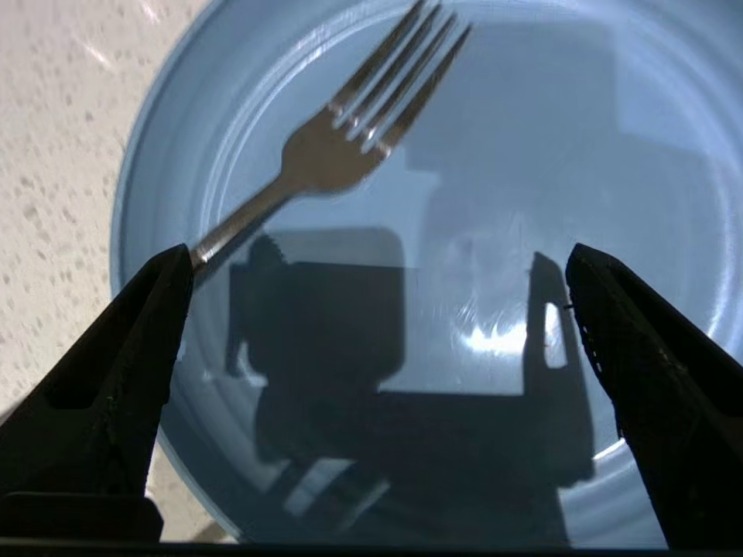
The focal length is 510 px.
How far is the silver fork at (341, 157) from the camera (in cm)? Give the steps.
True span ~ 2.5 cm
Edges: (305, 123), (363, 178)
Span in pixels = sqrt((363 - 305)**2 + (178 - 123)**2) = 80 px
Depth = focal length * true span / span in pixels = 510 * 2.5 / 80 = 15.9 cm
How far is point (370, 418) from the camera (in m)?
0.148
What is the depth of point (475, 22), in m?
0.145
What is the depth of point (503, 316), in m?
0.143
